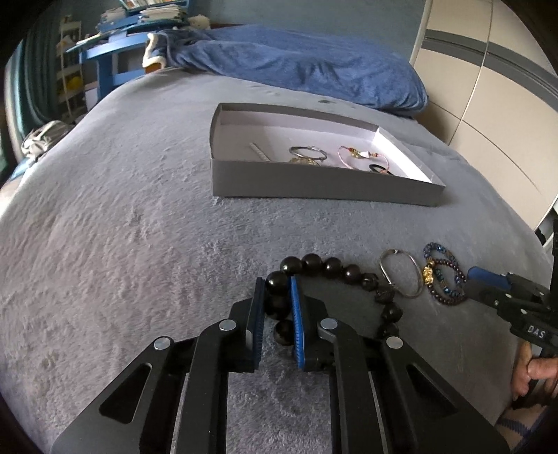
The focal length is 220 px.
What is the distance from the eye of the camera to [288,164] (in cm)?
16.1

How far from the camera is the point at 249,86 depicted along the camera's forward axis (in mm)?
588

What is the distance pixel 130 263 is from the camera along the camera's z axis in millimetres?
117

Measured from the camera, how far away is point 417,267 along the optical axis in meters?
0.159

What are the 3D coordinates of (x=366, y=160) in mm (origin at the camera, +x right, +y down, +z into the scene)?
(130, -106, 291)

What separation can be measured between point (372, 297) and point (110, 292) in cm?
17.3

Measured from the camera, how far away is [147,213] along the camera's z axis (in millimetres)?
149

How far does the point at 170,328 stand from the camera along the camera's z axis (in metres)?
0.097

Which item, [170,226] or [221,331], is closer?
[221,331]

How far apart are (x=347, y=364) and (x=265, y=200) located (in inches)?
5.85

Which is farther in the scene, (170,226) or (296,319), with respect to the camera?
(170,226)

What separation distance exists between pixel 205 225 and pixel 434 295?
194 mm

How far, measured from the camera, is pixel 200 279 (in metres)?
0.122

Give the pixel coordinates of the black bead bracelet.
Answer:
(335,269)

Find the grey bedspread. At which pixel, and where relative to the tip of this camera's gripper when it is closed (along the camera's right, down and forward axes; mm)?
(122, 217), offset (-127, -46, 11)

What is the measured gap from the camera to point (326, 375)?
9.4 cm

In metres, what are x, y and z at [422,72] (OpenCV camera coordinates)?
(1.273, -1.400, 1.186)

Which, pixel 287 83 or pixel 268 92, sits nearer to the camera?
pixel 268 92

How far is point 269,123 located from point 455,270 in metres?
0.321
